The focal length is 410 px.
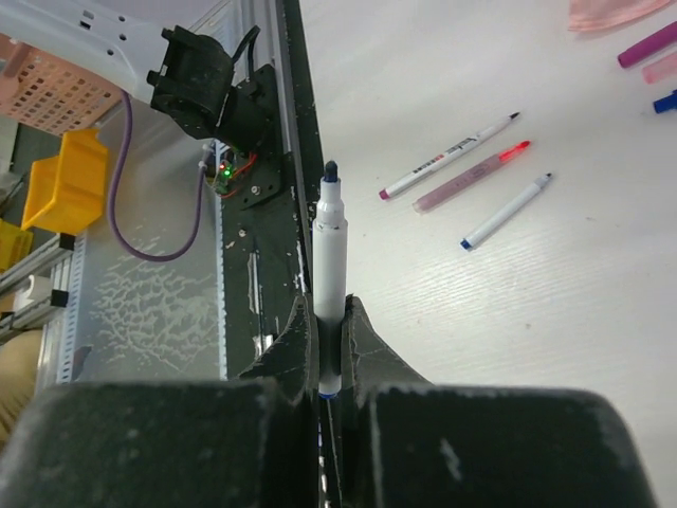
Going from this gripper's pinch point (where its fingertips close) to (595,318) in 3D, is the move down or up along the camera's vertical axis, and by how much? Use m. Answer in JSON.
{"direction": "down", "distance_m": 0.025}

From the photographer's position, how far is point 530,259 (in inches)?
12.11

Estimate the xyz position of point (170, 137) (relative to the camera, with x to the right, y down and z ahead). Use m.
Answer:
(-0.266, -0.188, 0.652)

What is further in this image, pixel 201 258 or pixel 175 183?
pixel 175 183

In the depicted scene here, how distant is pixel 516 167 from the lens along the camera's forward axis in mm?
331

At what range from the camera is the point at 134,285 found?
59.7 cm

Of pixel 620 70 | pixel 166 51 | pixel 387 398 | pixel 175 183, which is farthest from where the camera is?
pixel 175 183

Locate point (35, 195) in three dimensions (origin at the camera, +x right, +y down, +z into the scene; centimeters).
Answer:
(-53.5, -10.6, 72.1)

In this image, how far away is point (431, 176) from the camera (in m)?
0.373

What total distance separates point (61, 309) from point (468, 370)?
69.3 centimetres

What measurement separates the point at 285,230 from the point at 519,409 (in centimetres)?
43.0

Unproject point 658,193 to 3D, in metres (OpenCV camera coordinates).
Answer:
(0.214, -0.042, 0.273)

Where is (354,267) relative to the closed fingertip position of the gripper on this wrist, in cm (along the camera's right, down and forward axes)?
(1.8, -0.6, 24.6)

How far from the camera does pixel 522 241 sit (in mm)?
314

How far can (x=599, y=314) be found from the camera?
0.275 m

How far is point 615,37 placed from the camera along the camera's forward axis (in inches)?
12.32

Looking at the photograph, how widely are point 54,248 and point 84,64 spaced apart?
0.483m

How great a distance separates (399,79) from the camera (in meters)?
0.422

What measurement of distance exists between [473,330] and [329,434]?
231mm

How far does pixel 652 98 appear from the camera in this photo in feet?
0.948

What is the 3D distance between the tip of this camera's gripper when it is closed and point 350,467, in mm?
90

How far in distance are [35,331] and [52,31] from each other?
59.5 cm

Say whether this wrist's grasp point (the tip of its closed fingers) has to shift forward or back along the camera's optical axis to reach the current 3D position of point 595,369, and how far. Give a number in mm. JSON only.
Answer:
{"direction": "forward", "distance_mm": 119}

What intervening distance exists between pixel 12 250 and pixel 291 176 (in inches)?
127.55

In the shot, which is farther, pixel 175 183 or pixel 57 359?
pixel 57 359

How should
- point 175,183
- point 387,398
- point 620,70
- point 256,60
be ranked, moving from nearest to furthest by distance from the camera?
point 387,398 < point 620,70 < point 256,60 < point 175,183

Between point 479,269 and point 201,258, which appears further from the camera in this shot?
point 201,258
